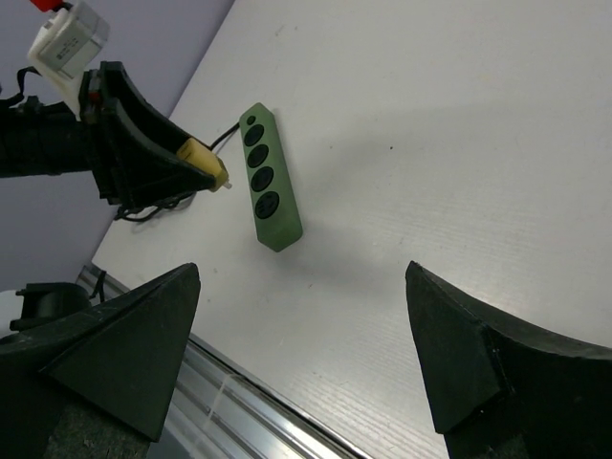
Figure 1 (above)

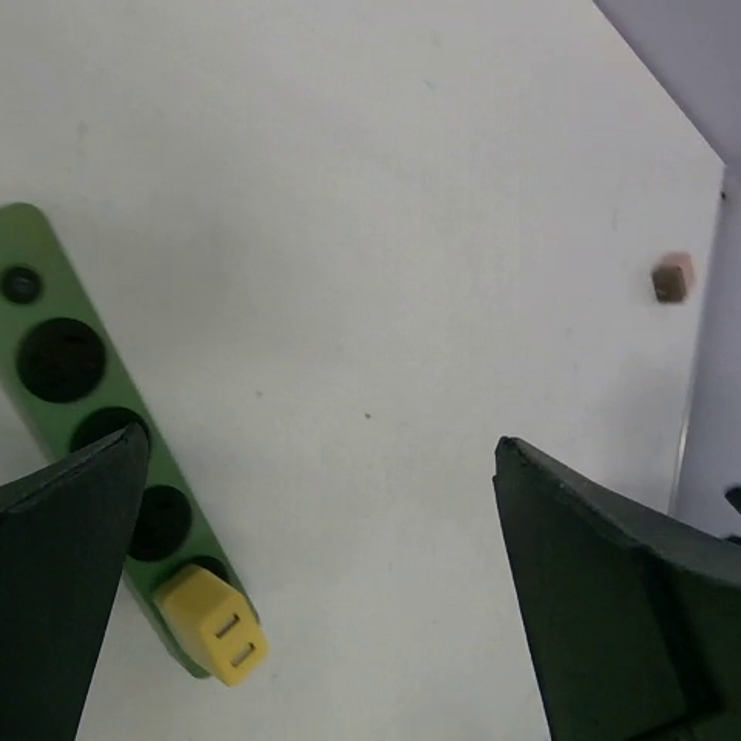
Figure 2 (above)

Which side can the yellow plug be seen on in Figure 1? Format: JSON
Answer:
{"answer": "left"}
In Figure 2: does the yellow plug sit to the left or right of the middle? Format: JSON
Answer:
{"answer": "left"}
